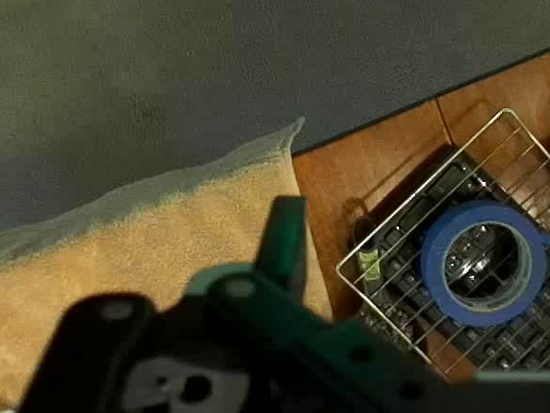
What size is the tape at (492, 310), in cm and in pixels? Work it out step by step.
Real size ~ 10.9 cm
Edges: (423, 242), (541, 284)
Size in the image = sqrt((541 - 423)**2 + (284 - 242)**2) = 125 px
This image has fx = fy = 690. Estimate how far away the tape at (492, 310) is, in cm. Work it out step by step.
Distance = focal length * real size / size in the image = 690 * 10.9 / 125 = 60.2 cm
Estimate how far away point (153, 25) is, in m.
1.36
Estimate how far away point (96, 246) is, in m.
0.61
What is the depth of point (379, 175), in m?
0.63
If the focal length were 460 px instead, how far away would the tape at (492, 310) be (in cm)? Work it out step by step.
Distance = focal length * real size / size in the image = 460 * 10.9 / 125 = 40.1 cm
